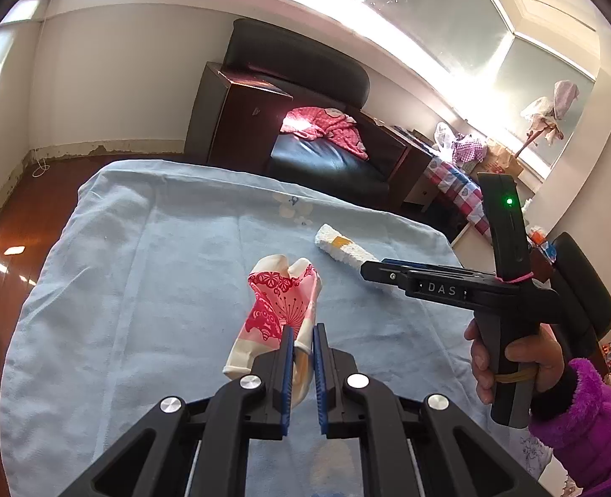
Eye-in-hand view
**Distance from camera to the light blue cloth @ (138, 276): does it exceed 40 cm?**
No.

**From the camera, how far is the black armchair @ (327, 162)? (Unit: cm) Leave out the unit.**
88.0

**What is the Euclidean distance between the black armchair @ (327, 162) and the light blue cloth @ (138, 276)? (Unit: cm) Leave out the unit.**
81.4

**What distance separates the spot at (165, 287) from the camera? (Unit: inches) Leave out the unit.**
6.5

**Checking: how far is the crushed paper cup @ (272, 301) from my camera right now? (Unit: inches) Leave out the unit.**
5.6

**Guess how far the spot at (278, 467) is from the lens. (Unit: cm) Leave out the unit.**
10.5

